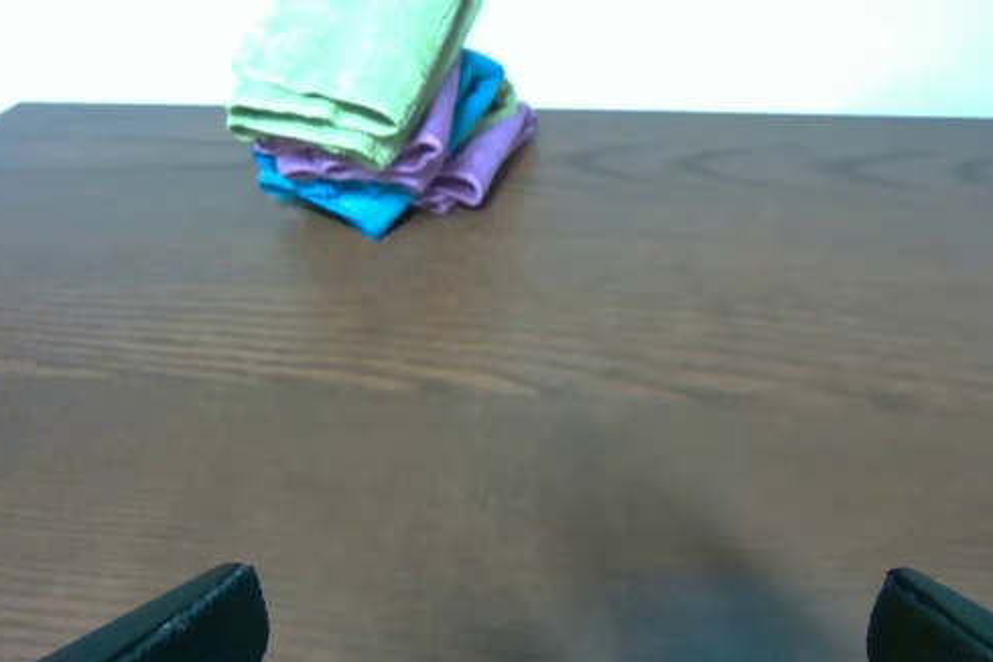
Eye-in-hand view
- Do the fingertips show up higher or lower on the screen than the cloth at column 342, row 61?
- Lower
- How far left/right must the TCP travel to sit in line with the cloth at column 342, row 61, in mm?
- Left 123 mm
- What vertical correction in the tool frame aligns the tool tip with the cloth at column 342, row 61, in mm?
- Up 64 mm
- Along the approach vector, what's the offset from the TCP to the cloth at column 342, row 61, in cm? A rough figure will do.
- 33 cm
